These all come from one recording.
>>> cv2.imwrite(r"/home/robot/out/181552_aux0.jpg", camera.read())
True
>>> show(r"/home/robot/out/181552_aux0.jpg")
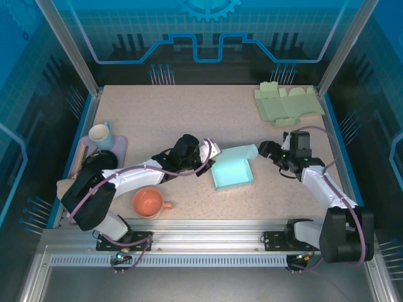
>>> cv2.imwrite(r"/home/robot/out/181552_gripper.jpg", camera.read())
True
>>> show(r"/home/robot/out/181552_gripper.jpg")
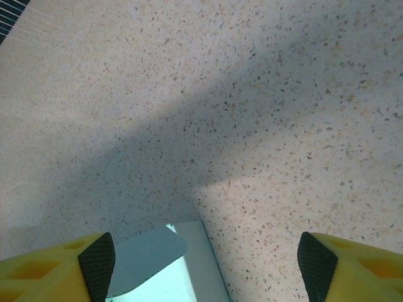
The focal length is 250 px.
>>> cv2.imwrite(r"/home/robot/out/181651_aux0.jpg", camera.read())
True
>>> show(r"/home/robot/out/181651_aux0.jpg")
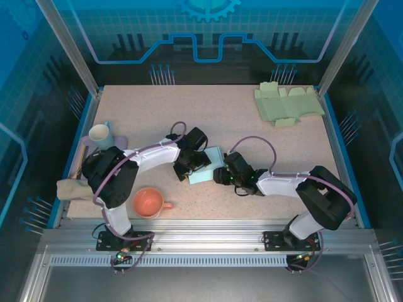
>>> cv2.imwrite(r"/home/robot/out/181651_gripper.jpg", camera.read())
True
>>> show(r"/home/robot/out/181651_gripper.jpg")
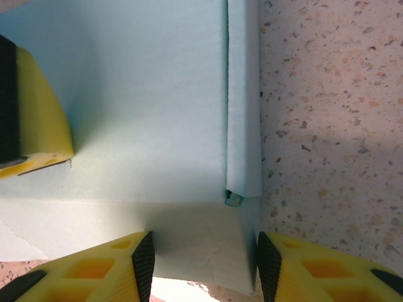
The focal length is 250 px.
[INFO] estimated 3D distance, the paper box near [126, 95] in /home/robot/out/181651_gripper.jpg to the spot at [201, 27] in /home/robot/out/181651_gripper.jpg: 3.8 cm
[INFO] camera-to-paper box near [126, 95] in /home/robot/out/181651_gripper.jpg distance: 9.6 cm
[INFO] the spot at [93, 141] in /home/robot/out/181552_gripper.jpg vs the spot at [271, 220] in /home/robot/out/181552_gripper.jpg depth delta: 14.1 cm
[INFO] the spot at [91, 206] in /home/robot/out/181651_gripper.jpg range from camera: 9.4 cm
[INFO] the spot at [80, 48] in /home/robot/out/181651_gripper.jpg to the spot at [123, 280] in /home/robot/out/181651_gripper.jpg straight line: 10.0 cm
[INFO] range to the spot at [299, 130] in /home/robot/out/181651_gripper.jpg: 10.6 cm
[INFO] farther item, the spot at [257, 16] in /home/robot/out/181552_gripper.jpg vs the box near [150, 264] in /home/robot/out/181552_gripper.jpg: the spot at [257, 16] in /home/robot/out/181552_gripper.jpg
